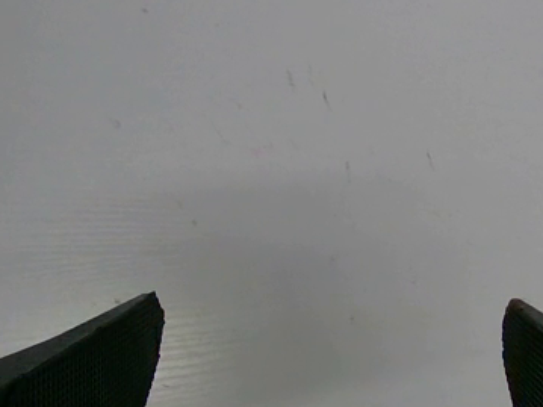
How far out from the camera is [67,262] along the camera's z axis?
36.0 cm

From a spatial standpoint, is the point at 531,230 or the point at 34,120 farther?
the point at 531,230

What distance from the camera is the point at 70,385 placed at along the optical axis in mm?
106

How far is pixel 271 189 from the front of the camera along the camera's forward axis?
1.303 ft

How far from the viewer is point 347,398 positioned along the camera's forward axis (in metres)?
0.353

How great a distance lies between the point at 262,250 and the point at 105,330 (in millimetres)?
261

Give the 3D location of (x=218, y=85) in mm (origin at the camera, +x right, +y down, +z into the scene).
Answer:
(-35, -81, 420)

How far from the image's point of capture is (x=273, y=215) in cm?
39.1

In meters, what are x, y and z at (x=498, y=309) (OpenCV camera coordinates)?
(0.157, 0.073, 0.390)

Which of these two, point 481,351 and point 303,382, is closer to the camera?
point 303,382

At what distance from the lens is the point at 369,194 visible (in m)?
0.408

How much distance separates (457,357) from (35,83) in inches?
12.71

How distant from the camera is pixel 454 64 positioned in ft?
1.517

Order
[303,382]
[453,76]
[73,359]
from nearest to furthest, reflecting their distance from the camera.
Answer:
[73,359] < [303,382] < [453,76]

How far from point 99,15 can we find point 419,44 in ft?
0.772

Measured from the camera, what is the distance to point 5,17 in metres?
0.413

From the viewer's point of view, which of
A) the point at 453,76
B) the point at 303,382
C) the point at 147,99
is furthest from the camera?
the point at 453,76

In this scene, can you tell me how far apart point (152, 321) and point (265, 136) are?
27.6 cm

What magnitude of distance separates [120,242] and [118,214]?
18 millimetres

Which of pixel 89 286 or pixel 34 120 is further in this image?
pixel 34 120

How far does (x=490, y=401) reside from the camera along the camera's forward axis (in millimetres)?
366

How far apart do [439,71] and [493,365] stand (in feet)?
0.746

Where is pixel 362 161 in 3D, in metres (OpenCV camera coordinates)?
(0.065, -0.030, 0.416)
